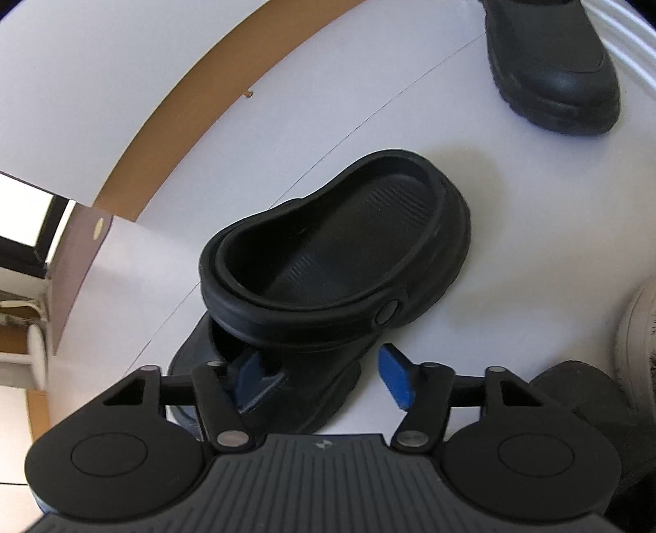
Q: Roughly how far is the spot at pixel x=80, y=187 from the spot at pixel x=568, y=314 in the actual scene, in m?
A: approximately 0.566 m
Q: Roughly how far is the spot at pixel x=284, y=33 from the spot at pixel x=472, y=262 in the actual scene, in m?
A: approximately 0.389 m
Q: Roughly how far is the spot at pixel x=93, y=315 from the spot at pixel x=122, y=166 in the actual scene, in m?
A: approximately 0.323 m
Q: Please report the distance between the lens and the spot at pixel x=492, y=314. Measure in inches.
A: approximately 6.9 in
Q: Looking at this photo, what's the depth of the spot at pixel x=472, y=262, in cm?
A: approximately 18.9 cm
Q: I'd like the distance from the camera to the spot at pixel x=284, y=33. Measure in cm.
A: approximately 32.2 cm
